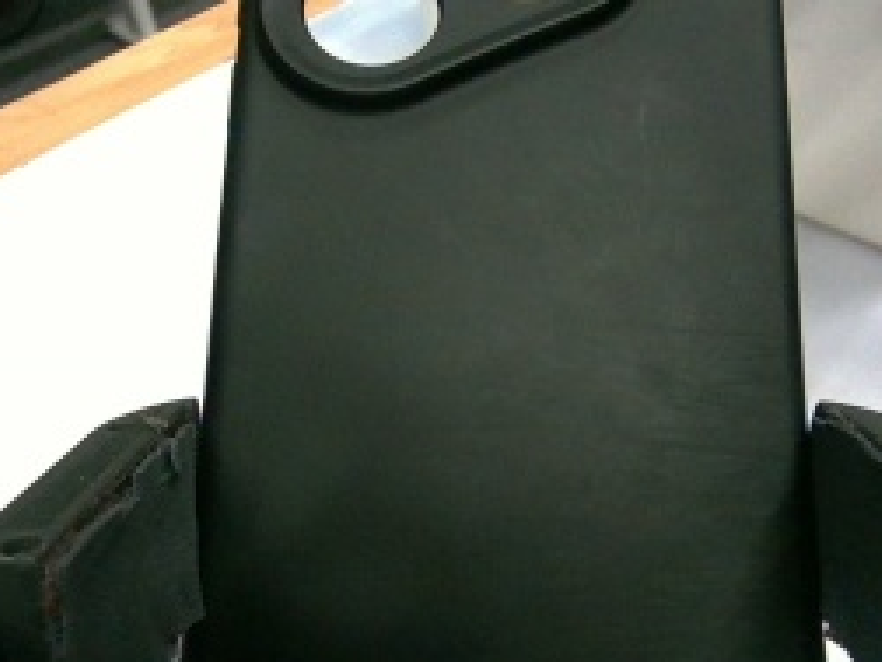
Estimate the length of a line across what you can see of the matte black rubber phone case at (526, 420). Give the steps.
Real size ≈ 6.8 cm
Edges: (204, 420), (803, 420)
Size in the image = 803 − 204 = 599 px
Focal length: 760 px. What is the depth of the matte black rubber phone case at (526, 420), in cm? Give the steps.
Depth = focal length × real size ÷ size in the image = 760 × 6.8 ÷ 599 = 8.6 cm
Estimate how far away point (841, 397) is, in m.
0.251
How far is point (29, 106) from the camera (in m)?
0.422
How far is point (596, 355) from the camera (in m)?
0.088
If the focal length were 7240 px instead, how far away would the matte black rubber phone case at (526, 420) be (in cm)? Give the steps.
Depth = focal length × real size ÷ size in the image = 7240 × 6.8 ÷ 599 = 82.2 cm
